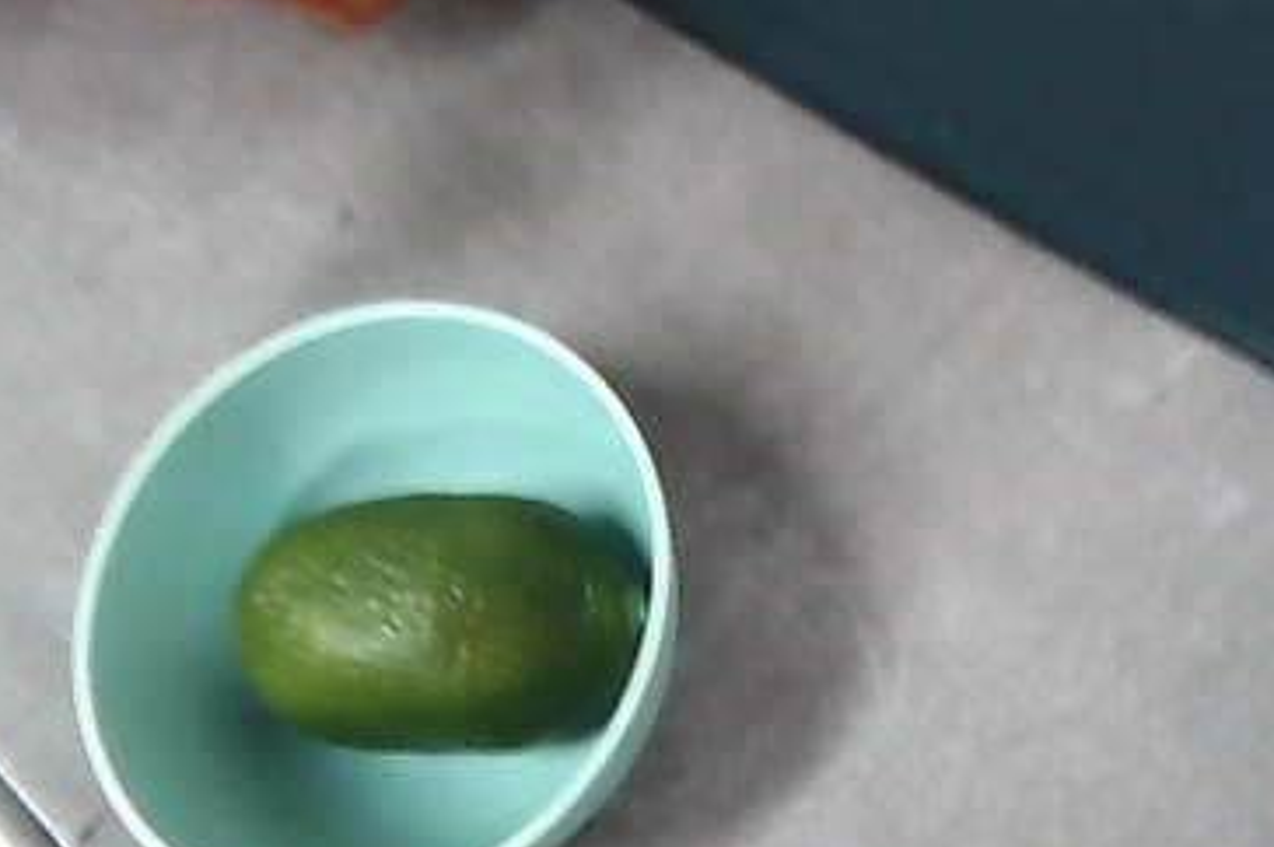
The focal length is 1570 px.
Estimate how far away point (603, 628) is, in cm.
30.1
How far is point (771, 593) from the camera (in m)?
0.327
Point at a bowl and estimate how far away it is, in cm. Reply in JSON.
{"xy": [411, 397], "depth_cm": 32.7}
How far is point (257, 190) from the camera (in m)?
0.402
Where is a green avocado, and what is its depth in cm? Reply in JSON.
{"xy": [404, 624], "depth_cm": 29.1}
